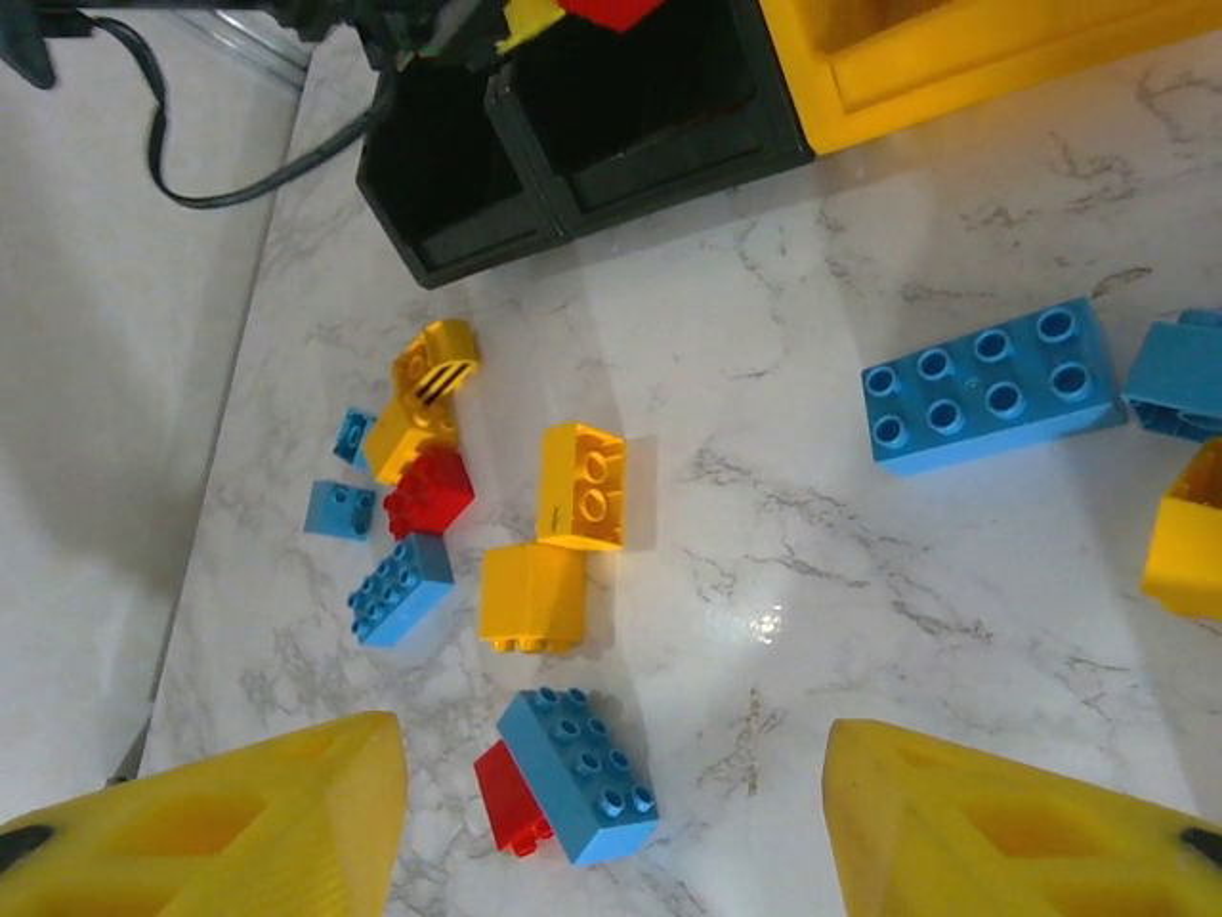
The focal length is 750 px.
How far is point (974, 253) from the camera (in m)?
0.239
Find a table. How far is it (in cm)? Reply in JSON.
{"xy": [917, 631], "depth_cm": 22.5}
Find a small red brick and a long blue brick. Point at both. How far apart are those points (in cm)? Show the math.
Small red brick: at (506, 799), depth ≈ 30.3 cm
Long blue brick: at (990, 383), depth ≈ 20.8 cm
Difference in the image plane ≈ 21.7 cm
Depth difference = 30.3 − 20.8 = 9.5 cm
Total distance = √(difference in the image plane² + depth difference²) = √(21.7² + 9.5²) = 23.7 cm
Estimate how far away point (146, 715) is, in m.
0.692
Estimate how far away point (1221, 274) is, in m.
0.193
